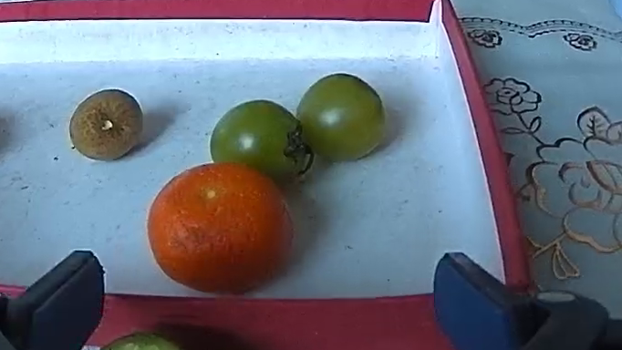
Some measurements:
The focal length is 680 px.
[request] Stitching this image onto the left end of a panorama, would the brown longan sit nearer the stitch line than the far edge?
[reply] No
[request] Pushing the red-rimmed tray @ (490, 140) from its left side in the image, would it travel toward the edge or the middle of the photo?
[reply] The edge
